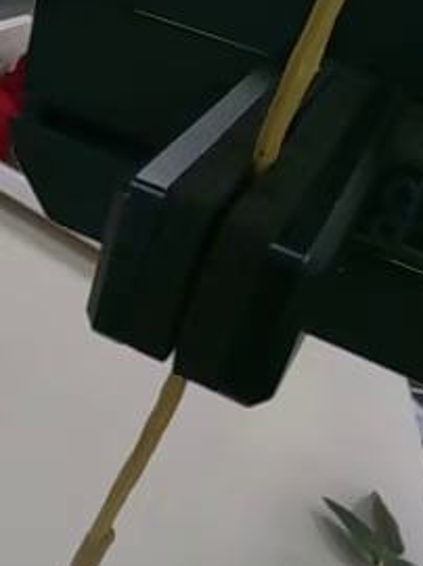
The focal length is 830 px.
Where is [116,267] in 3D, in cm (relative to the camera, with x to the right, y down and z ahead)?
(-1.1, -0.2, 9.4)

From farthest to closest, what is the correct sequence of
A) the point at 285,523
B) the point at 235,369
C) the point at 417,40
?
the point at 285,523 > the point at 417,40 > the point at 235,369

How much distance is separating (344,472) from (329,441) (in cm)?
3.8

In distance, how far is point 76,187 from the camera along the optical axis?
162mm

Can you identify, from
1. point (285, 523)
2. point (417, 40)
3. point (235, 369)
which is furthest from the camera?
point (285, 523)

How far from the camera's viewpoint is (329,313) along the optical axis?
149 mm

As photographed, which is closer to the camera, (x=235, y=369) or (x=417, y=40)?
(x=235, y=369)

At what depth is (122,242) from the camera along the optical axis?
93mm

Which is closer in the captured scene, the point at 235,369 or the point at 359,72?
the point at 235,369

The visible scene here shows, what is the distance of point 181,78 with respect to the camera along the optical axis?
0.148 m

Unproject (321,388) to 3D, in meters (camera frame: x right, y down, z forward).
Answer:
(0.106, 0.104, 0.847)

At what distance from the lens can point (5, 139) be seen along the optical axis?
0.793 metres

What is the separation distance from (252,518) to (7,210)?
37.3 cm

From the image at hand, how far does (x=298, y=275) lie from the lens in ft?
0.292

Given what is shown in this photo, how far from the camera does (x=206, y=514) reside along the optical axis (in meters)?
0.579

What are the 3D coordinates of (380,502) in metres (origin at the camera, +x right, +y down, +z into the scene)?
(0.136, 0.179, 0.713)

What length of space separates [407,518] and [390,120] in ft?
2.126

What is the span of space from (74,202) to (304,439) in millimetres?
608

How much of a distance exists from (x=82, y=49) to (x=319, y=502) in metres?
0.576

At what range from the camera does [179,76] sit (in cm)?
14.8

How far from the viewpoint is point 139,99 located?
0.499 feet

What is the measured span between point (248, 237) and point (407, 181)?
0.054 metres
